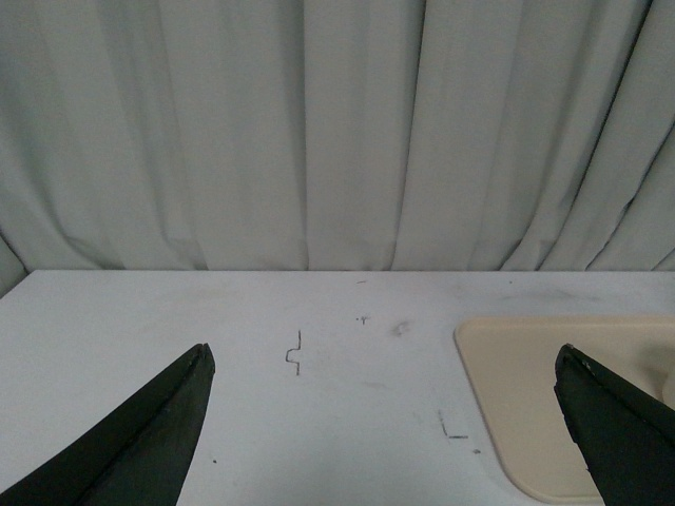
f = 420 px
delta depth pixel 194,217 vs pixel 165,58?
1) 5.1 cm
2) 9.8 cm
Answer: 2
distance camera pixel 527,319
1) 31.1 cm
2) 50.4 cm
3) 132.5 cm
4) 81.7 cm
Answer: 2
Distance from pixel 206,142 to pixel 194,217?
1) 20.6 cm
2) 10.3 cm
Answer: 2
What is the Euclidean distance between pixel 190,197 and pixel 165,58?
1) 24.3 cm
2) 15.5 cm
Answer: 2
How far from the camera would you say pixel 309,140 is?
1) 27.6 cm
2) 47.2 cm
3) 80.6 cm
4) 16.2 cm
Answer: 2
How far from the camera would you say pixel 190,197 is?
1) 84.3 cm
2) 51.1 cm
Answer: 2
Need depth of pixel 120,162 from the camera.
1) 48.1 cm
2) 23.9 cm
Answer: 1
